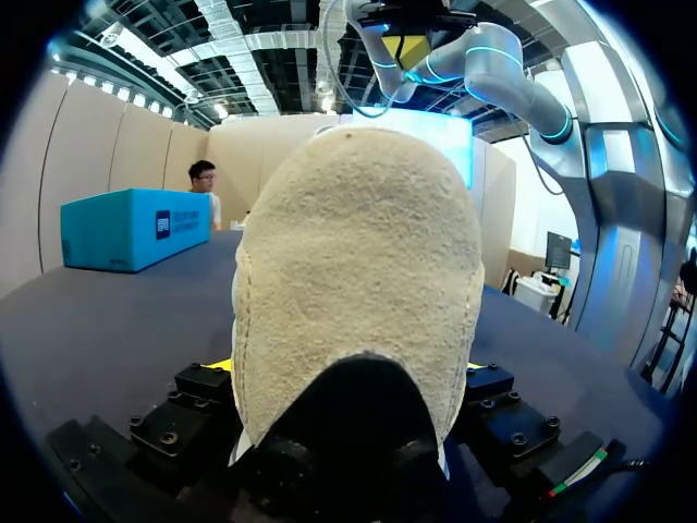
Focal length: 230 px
direct distance the surface at (206, 254)–the surface at (457, 99): 4.88 metres
camera depth of the surface at (510, 362): 0.15 metres
the surface at (206, 254) distance from viewpoint: 0.43 metres
the surface at (218, 118) range from camera: 4.32 metres
d(the surface at (218, 118), the surface at (200, 325)): 6.49 metres
deeper of the surface at (214, 211) and the surface at (200, 325): the surface at (214, 211)
viewer distance to the surface at (457, 99): 3.18 metres
the surface at (506, 175) depth estimate: 2.23 metres
